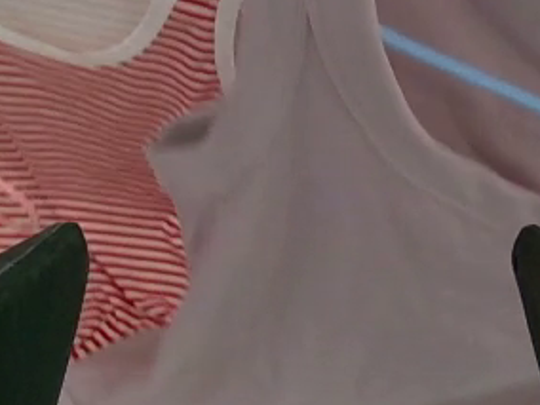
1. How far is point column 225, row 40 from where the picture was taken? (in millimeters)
Approximately 455 millimeters.
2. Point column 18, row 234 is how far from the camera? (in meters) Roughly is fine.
Approximately 0.66 meters.
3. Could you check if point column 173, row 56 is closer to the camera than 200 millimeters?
No.
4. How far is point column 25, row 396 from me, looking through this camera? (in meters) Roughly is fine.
Approximately 0.13 meters.
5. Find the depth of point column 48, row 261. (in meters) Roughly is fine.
Approximately 0.13 meters.
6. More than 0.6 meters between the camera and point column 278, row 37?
No.
